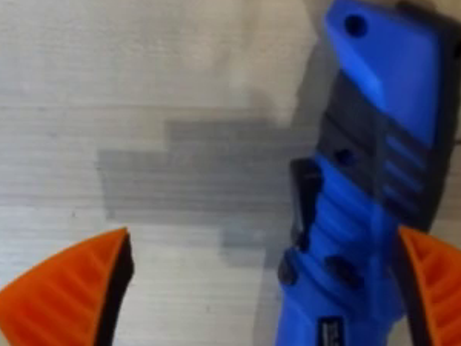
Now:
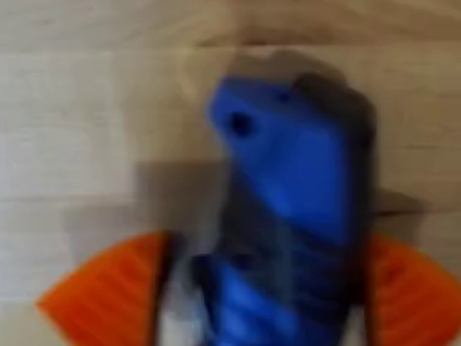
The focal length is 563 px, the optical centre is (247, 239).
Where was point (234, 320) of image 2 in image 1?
[330, 214]
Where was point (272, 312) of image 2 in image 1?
[365, 206]
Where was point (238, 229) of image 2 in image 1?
[341, 127]
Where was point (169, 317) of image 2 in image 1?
[256, 234]
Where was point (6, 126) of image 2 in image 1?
[146, 39]
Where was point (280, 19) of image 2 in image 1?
out of view
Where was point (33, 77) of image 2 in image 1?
out of view
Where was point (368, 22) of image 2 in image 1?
out of view
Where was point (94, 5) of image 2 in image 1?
out of view
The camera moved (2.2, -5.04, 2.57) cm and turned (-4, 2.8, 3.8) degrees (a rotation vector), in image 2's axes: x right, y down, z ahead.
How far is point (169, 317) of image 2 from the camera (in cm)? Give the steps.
Match in image 1: (256, 234)
Lens distortion: small
Without the rotation = (256, 234) rotated by (4, -2.8, -3.8) degrees = (227, 195)
Shift in y = 195 − 317 = -122 px
Pixels from centre = 195 − 239 = -44 px
Depth = (focal length × move down − pixels from centre × move ahead) ÷ shift = (563 × (-5.04) − (-44) × 2.57) ÷ (-122) = (-2837.52 − (-113.08)) ÷ (-122) = -2724.44 ÷ (-122) = 22.3 cm
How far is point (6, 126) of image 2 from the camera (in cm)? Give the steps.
Match in image 1: (146, 39)
Lens distortion: small
Without the rotation = (146, 39) rotated by (4, -2.8, -3.8) degrees = (99, 0)
Shift in y = 0 − 126 = -126 px
Pixels from centre = 0 − 239 = -239 px
Depth = (focal length × move down − pixels from centre × move ahead) ÷ shift = (563 × (-5.04) − (-239) × 2.57) ÷ (-126) = (-2837.52 − (-614.23)) ÷ (-126) = -2223.29 ÷ (-126) = 17.6 cm
